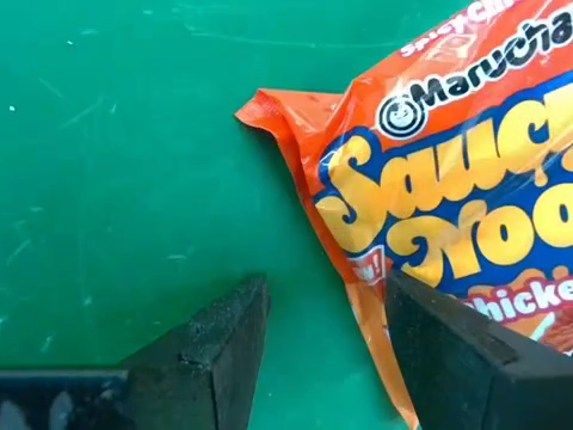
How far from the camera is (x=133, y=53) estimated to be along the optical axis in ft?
0.290

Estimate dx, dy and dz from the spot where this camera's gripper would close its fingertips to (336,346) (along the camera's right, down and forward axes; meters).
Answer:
(0.003, 0.018, 0.003)

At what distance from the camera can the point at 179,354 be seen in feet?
0.201

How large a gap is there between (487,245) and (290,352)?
2.31 inches

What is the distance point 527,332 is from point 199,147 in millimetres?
92

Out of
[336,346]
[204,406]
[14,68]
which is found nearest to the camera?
[204,406]

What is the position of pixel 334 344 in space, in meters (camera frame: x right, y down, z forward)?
(0.014, 0.038, 0.112)

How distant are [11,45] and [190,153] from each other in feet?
0.136

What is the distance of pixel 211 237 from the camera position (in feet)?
0.319

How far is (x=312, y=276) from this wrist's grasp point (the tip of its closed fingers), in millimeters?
6

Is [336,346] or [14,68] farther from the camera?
[336,346]

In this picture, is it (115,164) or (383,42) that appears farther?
(383,42)

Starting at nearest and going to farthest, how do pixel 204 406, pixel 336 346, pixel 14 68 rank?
pixel 204 406 → pixel 14 68 → pixel 336 346

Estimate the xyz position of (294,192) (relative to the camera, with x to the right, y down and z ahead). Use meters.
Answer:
(0.002, -0.006, 0.102)

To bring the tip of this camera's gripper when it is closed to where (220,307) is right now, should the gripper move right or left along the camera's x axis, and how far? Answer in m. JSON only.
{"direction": "left", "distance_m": 0.025}

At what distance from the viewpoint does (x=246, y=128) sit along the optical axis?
0.326 feet

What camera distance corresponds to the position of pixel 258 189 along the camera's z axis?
0.101 meters

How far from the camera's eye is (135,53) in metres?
0.089

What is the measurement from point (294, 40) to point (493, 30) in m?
0.048

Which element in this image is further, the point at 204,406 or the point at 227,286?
the point at 227,286

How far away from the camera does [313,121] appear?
0.091m

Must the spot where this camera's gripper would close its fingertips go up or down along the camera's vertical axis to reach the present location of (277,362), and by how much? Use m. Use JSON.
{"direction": "down", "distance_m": 0.020}

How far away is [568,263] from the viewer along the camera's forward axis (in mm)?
91

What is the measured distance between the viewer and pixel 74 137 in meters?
0.084

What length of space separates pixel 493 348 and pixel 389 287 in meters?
0.036

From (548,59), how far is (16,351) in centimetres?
13.2

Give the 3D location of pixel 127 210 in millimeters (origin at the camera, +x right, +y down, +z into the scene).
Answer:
(-37, -1, 89)
